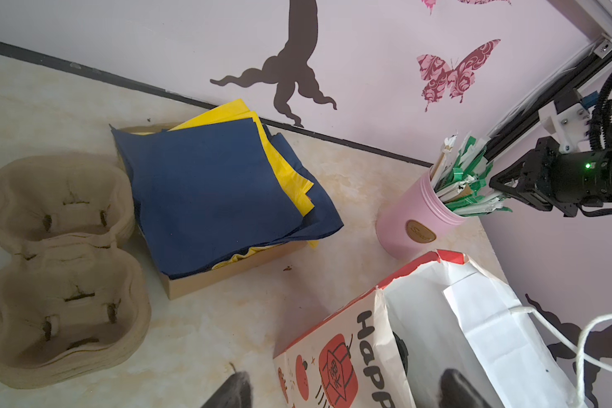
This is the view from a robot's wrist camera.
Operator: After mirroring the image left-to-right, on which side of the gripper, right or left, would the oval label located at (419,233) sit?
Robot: Left.
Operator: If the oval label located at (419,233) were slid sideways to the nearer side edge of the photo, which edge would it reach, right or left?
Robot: Right.
